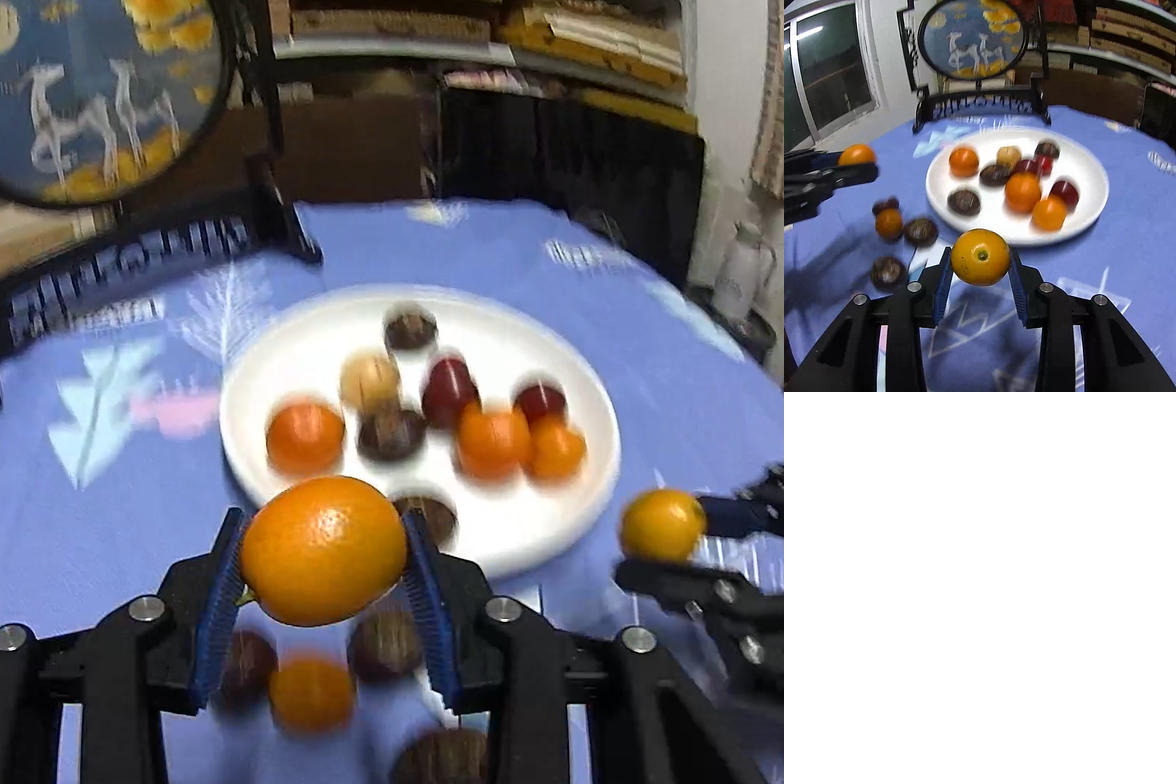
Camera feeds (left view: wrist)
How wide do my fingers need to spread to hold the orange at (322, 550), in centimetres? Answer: The orange at (322, 550): about 3.9 cm.
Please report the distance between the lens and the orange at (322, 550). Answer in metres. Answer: It's about 0.095 m away.
